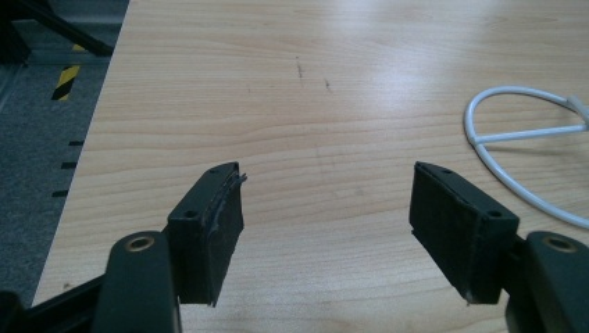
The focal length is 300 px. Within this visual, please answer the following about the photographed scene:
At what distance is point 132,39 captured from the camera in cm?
25.6

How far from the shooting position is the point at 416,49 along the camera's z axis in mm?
291

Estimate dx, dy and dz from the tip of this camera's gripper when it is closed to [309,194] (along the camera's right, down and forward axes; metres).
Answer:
(-0.001, 0.010, 0.069)

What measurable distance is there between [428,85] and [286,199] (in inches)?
6.68

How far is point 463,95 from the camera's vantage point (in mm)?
256

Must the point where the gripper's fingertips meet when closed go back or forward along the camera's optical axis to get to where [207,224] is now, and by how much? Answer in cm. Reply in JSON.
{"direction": "back", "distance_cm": 4.1}

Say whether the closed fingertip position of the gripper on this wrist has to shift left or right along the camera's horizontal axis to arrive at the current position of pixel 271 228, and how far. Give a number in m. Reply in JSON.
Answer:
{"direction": "left", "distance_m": 0.022}

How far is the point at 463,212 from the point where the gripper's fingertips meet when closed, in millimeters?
51

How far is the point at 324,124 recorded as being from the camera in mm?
219

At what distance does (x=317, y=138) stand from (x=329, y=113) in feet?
0.09

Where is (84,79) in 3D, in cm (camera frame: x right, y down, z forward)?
(-75.8, -31.3, 107.5)

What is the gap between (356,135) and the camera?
0.705ft

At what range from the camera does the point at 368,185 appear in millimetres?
191

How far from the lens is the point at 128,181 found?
17.6cm

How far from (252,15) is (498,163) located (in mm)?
251

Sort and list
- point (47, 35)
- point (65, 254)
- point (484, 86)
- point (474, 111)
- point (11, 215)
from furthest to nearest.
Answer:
point (47, 35), point (11, 215), point (484, 86), point (474, 111), point (65, 254)

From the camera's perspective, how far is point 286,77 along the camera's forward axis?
9.70 inches

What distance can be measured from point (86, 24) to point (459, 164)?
1.49m

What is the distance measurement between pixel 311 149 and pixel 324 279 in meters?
0.09

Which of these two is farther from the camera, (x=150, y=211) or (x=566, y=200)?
(x=566, y=200)

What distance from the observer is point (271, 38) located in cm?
27.7

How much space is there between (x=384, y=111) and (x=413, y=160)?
48 mm

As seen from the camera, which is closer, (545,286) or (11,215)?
(545,286)

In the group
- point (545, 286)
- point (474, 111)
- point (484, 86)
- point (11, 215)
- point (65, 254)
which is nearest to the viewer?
point (545, 286)

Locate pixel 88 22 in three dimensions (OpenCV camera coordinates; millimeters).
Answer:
(-832, -581, 1204)

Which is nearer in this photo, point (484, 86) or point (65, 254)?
point (65, 254)

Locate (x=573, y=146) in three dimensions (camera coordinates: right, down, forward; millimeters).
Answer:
(215, -16, 232)
